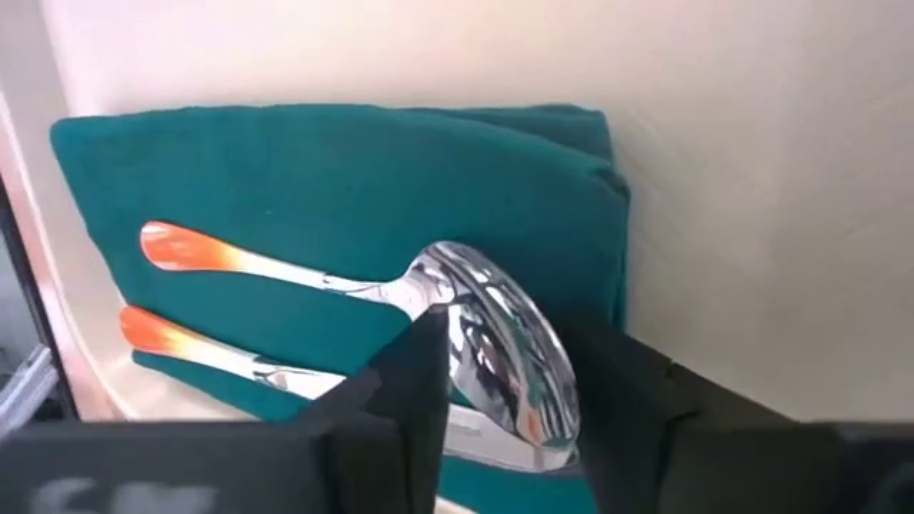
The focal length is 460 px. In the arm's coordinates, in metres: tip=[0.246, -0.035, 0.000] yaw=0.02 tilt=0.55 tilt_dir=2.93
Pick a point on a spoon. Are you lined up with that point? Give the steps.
Spoon: pixel (493, 350)
Where the gripper would land: (501, 336)
Gap right in the picture ≈ 0.003 m
Gap up in the picture ≈ 0.001 m
Picture right, in the arm's axes = (cos(yaw), sin(yaw)) = (cos(0.02), sin(0.02)) = (1.000, 0.020)
Picture up, in the arm's axes = (-sin(yaw), cos(yaw)) = (-0.020, 1.000)
Move = gap right × picture right + gap up × picture up = 0.003 × (1.000, 0.020) + 0.001 × (-0.020, 1.000) = (0.003, 0.001) m
Goal = tip + move = (0.246, -0.035) + (0.003, 0.001) = (0.249, -0.034) m
Length of the move = √(0.003² + 0.001²) = 0.003 m
Lined up (within 0.02 m)? 0.003 < 0.02, so yes
